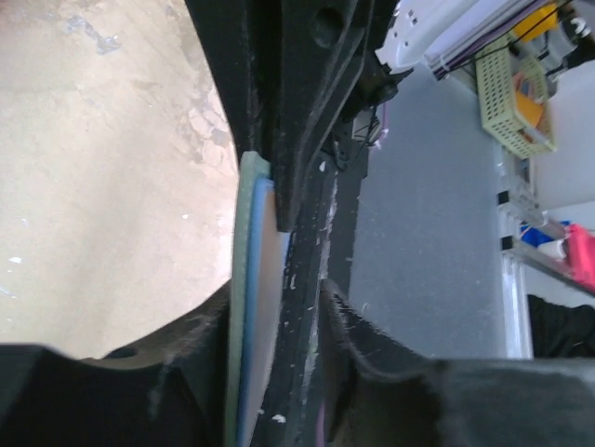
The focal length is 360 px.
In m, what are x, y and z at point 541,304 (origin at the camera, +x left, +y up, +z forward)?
(-0.633, -0.204, 0.946)

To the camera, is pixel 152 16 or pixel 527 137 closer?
pixel 152 16

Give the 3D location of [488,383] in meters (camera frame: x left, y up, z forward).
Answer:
(-0.019, -0.016, 0.036)

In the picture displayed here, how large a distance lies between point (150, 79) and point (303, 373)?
0.415 m

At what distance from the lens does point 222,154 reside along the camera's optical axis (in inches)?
18.88

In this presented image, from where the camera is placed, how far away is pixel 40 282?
1.102 ft

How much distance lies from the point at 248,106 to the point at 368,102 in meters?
0.469

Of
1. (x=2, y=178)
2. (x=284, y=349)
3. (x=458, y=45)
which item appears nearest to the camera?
(x=2, y=178)

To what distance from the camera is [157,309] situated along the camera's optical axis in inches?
15.15

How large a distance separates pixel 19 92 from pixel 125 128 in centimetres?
10.1

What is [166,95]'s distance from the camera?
45.8 centimetres

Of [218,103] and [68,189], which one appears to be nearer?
[68,189]

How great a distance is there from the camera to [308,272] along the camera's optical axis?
0.497 m

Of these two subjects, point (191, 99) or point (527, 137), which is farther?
point (527, 137)

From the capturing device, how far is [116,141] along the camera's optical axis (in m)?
0.408

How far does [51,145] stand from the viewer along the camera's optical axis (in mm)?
371

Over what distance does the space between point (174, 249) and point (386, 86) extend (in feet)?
1.169

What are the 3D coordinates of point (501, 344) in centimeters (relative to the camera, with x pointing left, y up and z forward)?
(-38.5, -22.6, 69.2)

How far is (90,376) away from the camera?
4.3 centimetres

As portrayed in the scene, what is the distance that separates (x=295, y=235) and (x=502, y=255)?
1.724 ft

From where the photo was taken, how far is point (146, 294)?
0.383 meters

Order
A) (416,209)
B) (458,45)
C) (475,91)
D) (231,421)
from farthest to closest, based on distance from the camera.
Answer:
(475,91) → (458,45) → (416,209) → (231,421)

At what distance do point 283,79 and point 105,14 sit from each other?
47.1cm
